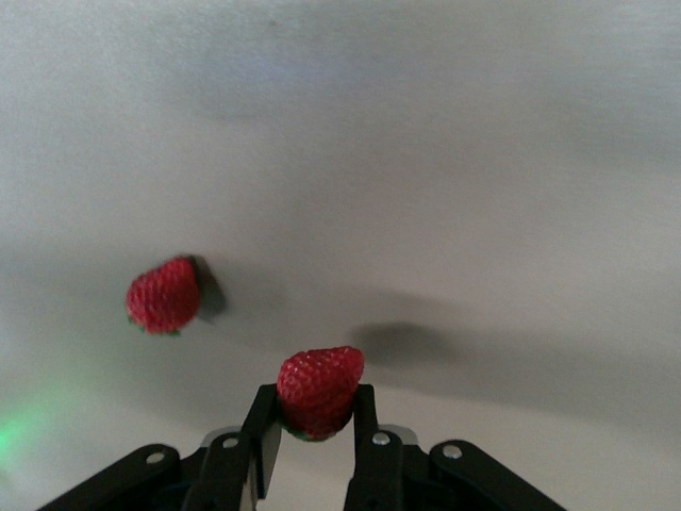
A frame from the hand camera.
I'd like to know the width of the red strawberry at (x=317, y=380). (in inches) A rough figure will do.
1

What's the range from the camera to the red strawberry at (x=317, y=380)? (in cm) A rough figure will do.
14

